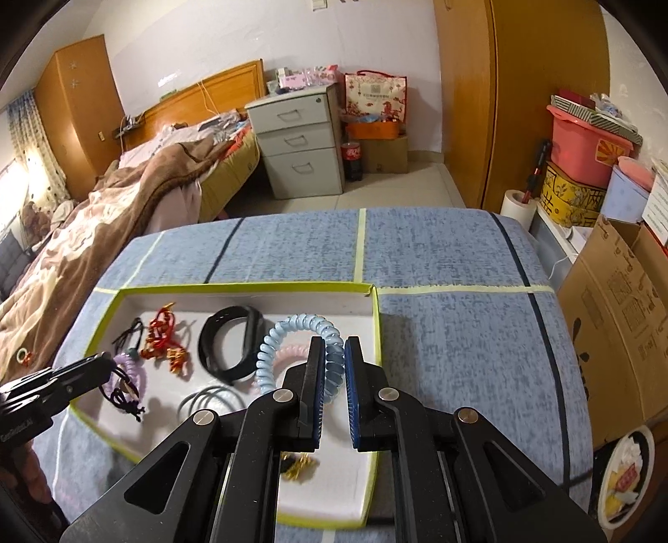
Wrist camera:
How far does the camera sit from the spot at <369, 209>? Measured from the camera, the spot at <369, 209> is 283 mm away.
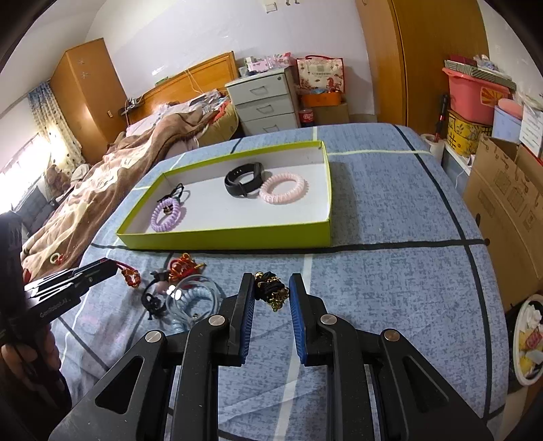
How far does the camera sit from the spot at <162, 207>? Measured from the camera, the spot at <162, 207> is 279 mm away.
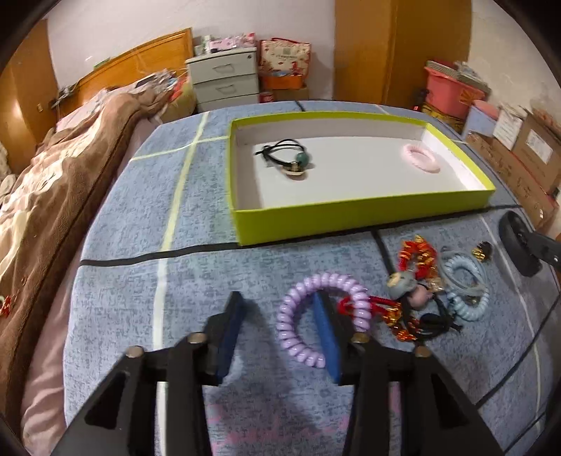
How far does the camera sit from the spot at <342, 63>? Measured from the camera, the spot at <342, 63> is 1075 mm away.
